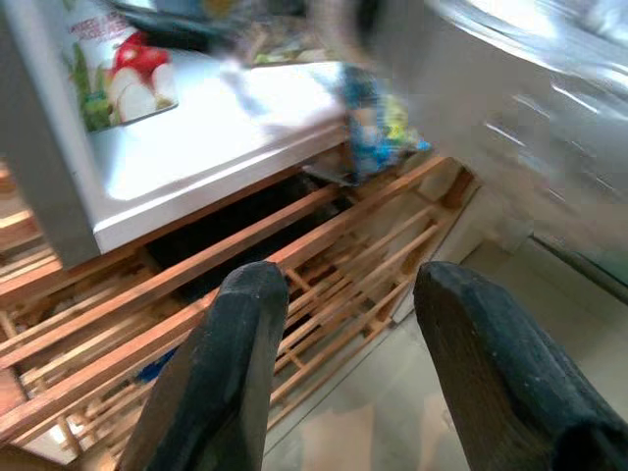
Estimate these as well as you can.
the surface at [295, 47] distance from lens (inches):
14.0
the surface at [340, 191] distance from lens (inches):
13.4
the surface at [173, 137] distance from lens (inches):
10.5
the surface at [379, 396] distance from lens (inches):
34.7
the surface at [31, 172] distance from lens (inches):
7.2
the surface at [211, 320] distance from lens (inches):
2.7
